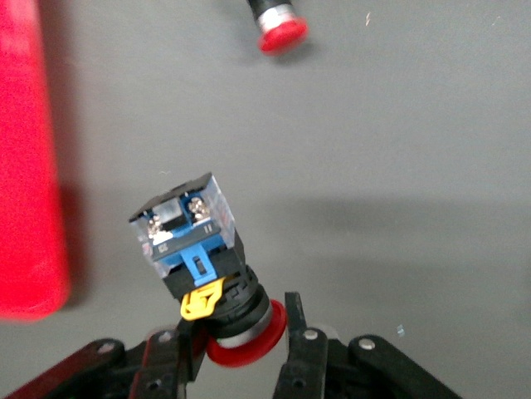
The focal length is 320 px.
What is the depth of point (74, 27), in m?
0.263
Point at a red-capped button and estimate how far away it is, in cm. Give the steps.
Location: (290, 33)
Opposite edges: (261, 50), (307, 25)
Size in the image = sqrt((307 - 261)**2 + (50 - 25)**2) = 52 px
Physical size ~ 3.7 cm
Depth = focal length * physical size / size in the image = 320 * 3.7 / 52 = 22.8 cm
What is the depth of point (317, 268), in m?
0.316
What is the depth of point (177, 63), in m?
0.270
